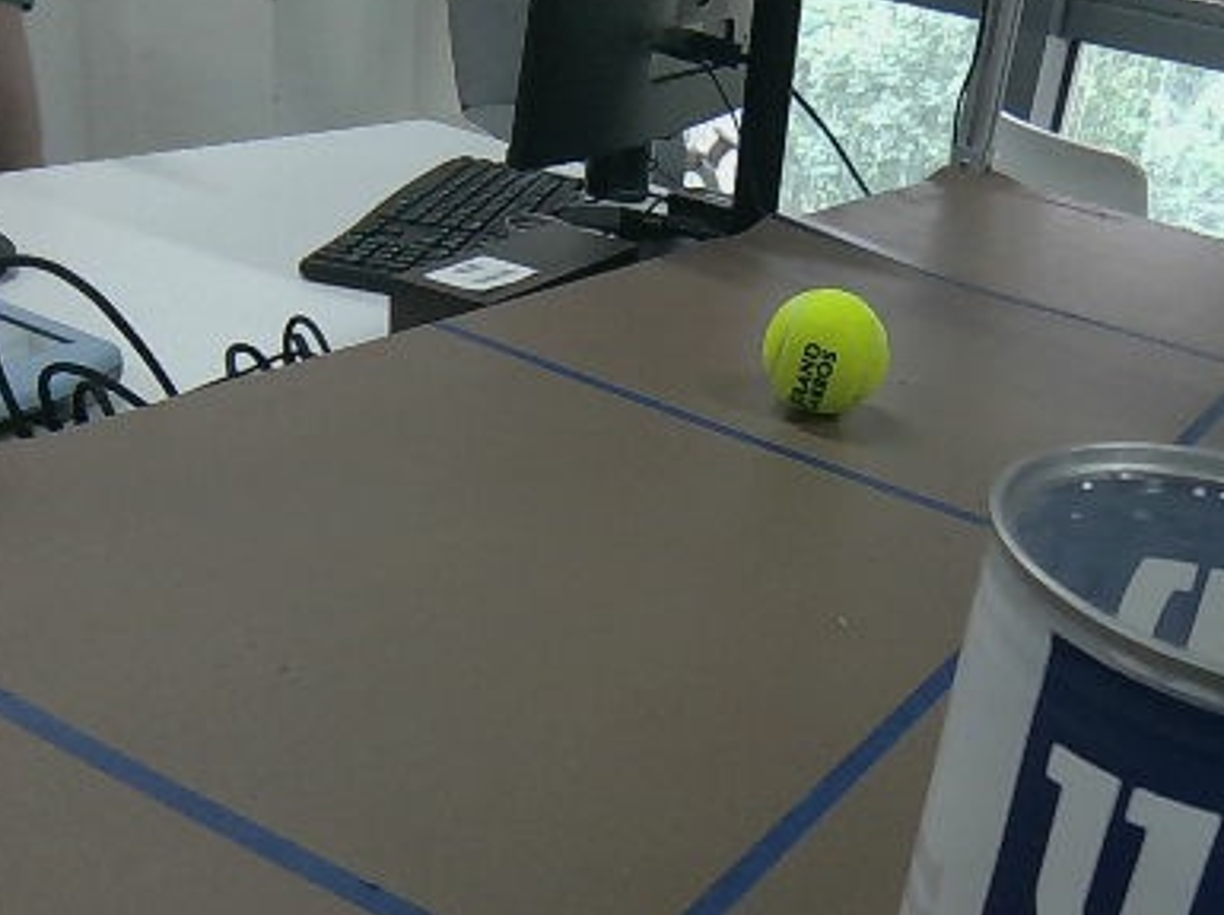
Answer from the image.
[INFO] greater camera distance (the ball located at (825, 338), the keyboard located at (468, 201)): the keyboard
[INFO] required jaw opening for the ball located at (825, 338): 6.8 cm
